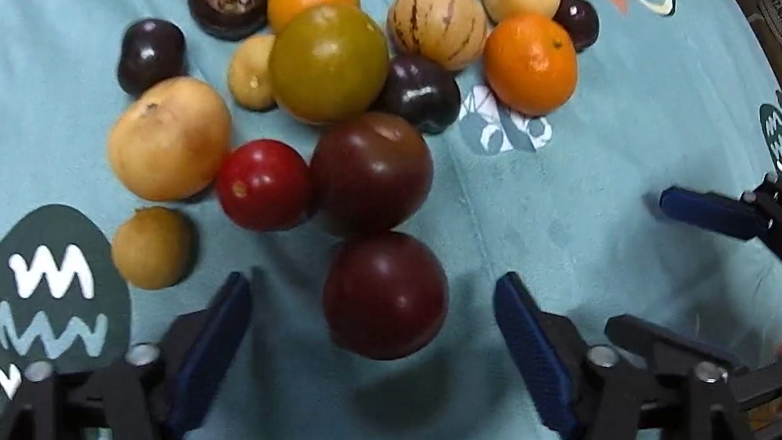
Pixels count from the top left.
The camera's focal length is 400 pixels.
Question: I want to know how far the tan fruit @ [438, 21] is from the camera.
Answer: 13.6 cm

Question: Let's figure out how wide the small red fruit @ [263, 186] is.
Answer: 3.0 cm

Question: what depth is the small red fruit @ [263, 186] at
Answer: 11.3 cm

